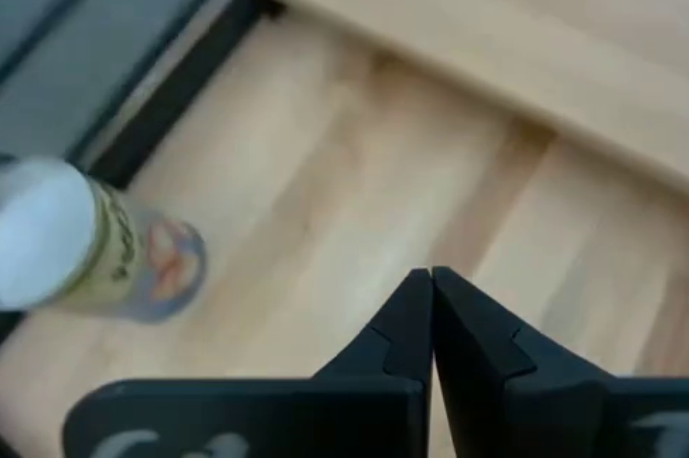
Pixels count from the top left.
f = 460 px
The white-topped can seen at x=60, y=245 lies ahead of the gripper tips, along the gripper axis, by 9 cm.
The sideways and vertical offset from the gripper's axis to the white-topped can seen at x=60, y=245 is 16 cm left and 3 cm down.
